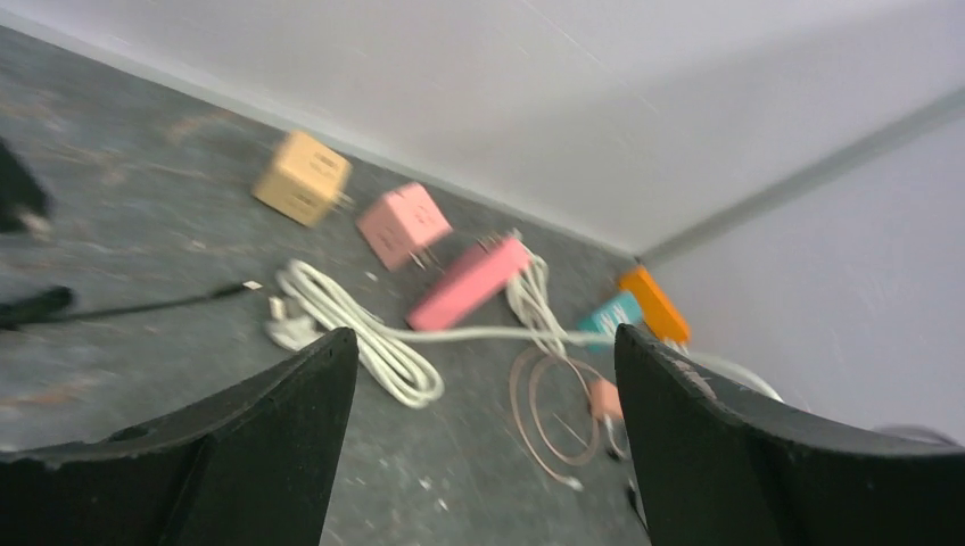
Is the gripper opening of 7 in too narrow to fit around the pink square plug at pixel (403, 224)? Answer yes or no.
Answer:
No
Can you tell me if the tan cube adapter is too wide for a gripper that opens to 5 in? Answer yes or no.
Answer:
No
